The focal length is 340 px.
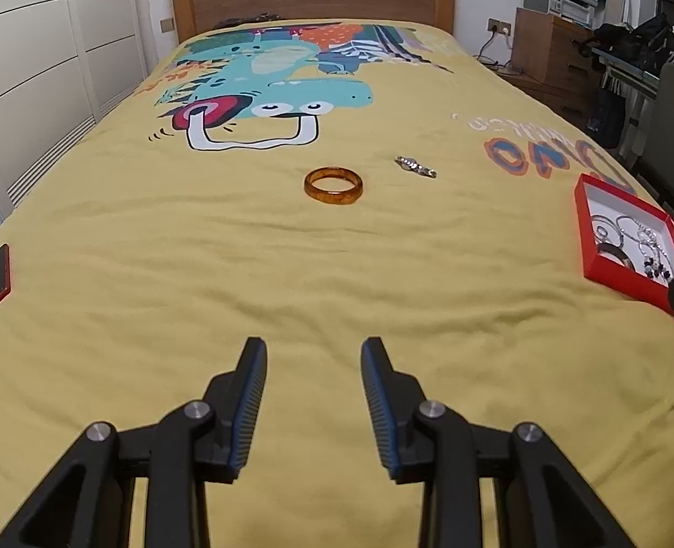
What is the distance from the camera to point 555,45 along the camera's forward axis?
3.913 feet

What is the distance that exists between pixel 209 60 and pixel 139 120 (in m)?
0.604

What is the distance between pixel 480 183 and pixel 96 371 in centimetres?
51.6

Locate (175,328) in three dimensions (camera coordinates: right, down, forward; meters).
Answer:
(-0.150, 0.053, 0.285)

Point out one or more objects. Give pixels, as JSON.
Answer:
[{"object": "wardrobe", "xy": [19, 44]}, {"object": "amber bangle", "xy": [334, 186]}, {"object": "red box", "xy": [624, 238]}]

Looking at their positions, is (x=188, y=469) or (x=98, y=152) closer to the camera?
(x=188, y=469)

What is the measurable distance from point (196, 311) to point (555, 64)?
2.035m

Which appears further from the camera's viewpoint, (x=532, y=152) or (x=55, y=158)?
(x=55, y=158)

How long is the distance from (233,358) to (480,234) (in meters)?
0.293

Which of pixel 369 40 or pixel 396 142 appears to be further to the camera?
pixel 369 40

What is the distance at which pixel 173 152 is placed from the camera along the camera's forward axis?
20.46 inches

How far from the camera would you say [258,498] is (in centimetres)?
19.1

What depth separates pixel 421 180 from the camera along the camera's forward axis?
435 millimetres

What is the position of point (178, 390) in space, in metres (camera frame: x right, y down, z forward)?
(-0.130, 0.099, 0.245)

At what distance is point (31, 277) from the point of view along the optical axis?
328 millimetres

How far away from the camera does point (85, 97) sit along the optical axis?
99.6 cm

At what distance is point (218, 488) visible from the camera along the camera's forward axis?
19.2cm

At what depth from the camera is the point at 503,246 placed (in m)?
0.348
